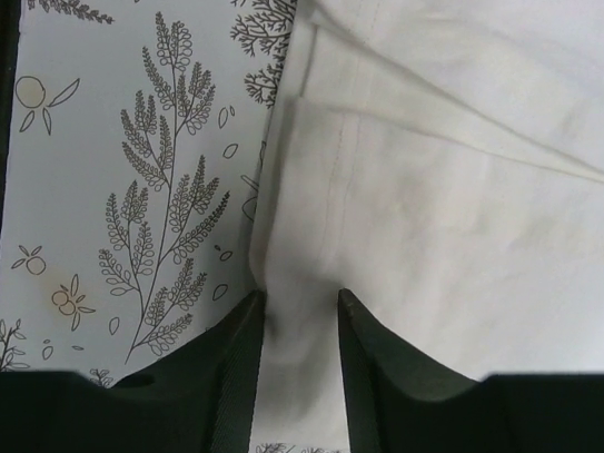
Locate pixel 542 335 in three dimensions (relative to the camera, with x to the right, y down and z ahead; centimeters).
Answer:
(10.0, 4.5, 17.9)

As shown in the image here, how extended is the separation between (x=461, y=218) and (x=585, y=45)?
2.83 inches

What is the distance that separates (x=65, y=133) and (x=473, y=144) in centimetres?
13.1

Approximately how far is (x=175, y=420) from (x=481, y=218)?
141 mm

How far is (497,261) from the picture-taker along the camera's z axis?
0.17 metres

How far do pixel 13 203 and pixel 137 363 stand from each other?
0.07 meters

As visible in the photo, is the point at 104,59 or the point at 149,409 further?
the point at 104,59

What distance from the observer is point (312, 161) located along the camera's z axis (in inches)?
5.49

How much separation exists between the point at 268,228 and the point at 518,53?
102mm

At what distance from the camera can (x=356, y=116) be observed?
0.466 feet

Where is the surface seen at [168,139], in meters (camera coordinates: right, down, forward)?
(-0.041, -0.026, 0.134)

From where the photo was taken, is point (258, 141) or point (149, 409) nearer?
point (149, 409)

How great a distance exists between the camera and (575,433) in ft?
0.10

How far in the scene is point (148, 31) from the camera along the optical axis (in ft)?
0.41

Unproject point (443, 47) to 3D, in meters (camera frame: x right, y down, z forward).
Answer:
(0.045, -0.058, 0.142)

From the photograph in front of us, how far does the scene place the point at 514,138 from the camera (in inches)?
6.08

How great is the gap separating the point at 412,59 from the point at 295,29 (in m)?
0.04

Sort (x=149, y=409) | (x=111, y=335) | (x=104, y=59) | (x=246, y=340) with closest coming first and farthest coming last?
(x=149, y=409)
(x=246, y=340)
(x=104, y=59)
(x=111, y=335)

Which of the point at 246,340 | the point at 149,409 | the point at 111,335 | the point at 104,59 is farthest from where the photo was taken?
the point at 111,335

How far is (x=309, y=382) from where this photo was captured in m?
0.16

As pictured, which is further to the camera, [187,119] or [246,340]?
[187,119]

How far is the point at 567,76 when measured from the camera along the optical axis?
15.2cm

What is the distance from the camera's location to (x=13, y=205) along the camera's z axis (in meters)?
0.13
